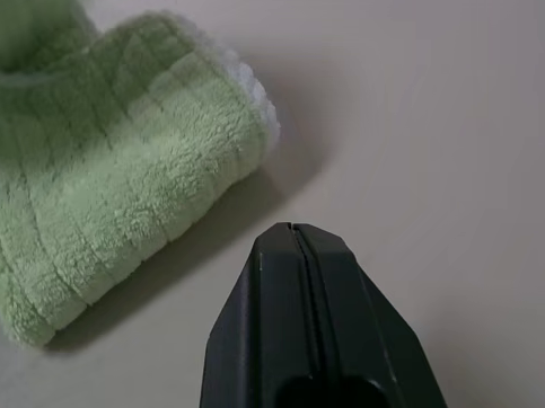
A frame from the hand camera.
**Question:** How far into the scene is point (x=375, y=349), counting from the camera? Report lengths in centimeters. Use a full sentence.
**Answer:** In this image, the depth of point (x=375, y=349) is roughly 6.3 cm.

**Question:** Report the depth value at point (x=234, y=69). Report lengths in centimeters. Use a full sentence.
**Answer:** The distance from the camera to point (x=234, y=69) comes out to 16.2 cm.

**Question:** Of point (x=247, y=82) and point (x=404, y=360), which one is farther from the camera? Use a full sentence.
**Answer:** Checking point (x=404, y=360) against point (x=247, y=82), the farther from the camera turns out to be point (x=247, y=82).

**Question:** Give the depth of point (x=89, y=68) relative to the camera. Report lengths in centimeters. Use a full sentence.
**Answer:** The z-distance from the camera to point (x=89, y=68) is 16.9 cm.

